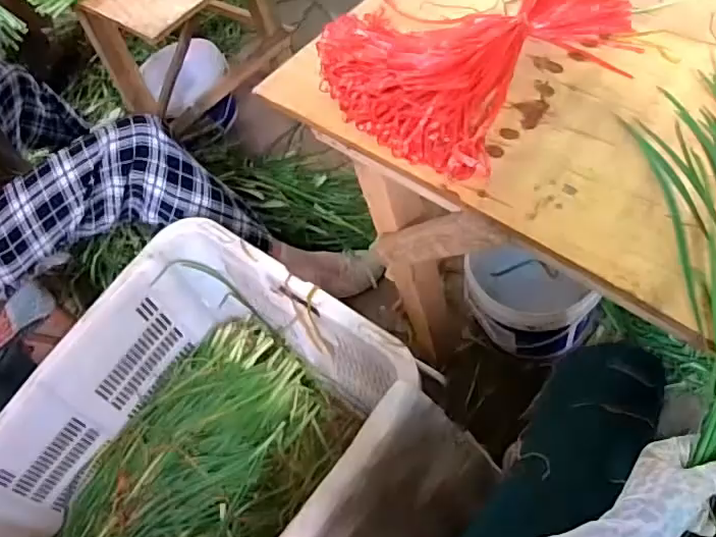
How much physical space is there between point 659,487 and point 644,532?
0.03 meters

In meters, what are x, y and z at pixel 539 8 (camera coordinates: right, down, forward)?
(0.192, -0.279, 0.612)

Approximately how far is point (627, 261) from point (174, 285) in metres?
0.72

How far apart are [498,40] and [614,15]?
160 millimetres

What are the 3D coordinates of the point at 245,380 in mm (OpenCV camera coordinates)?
(-191, 189, 1041)

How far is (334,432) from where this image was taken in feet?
3.45

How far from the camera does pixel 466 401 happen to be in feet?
3.67

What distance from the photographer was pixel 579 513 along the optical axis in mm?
473

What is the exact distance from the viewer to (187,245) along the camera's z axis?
0.95m

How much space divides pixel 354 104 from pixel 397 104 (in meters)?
0.04

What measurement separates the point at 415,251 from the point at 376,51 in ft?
0.78

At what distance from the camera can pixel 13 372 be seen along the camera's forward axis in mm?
1372

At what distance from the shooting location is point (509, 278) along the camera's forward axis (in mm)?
1184

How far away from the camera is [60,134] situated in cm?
140.0

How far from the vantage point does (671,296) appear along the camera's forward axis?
0.44 meters

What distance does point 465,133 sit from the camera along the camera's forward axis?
542mm

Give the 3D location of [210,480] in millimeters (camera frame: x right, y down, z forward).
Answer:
(-244, 345, 963)

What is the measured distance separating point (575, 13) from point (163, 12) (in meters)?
0.58
